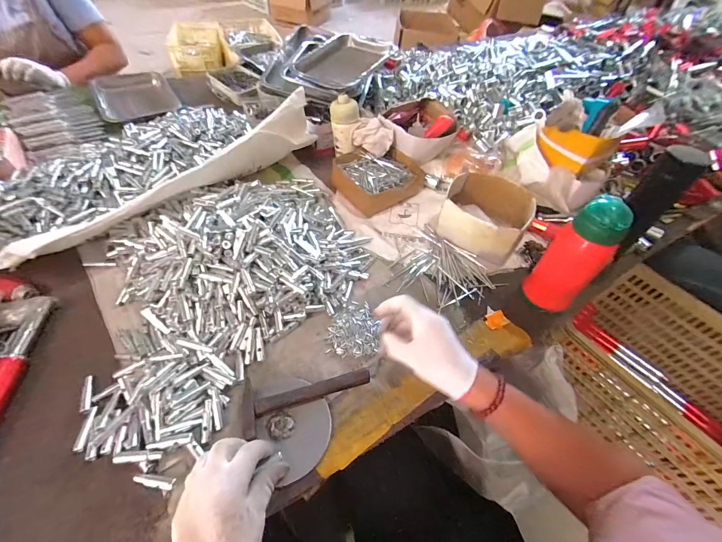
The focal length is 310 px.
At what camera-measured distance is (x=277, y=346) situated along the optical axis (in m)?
0.498

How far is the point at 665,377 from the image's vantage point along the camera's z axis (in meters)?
1.093

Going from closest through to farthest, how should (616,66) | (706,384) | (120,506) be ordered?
(120,506)
(706,384)
(616,66)

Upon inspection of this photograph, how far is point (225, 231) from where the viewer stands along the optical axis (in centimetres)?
52.3

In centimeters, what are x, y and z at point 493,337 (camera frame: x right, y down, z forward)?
(22.1, 11.1, 52.1)

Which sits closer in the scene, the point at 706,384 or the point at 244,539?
the point at 244,539

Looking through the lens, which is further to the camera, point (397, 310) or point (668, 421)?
point (668, 421)

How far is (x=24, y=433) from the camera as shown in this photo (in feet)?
1.289

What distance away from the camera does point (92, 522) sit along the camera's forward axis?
1.137 ft

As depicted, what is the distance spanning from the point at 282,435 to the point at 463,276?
406mm

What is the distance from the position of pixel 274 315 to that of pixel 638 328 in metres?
1.305

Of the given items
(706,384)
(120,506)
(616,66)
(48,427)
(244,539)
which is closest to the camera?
(244,539)

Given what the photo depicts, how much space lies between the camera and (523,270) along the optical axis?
612 millimetres

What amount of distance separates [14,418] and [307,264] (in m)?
0.427

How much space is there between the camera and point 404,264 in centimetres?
61.7

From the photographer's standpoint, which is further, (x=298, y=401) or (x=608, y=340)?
(x=608, y=340)

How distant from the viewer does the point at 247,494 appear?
320 millimetres

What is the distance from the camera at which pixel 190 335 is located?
18.33 inches

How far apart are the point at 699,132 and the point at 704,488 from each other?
119.4cm

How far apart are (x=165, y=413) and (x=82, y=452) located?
0.327 ft

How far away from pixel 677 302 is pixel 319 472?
1.221 m

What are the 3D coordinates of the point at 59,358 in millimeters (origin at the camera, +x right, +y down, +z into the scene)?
(-436, 126, 451)

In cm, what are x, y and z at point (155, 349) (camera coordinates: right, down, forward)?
(-30.3, 11.5, 46.0)
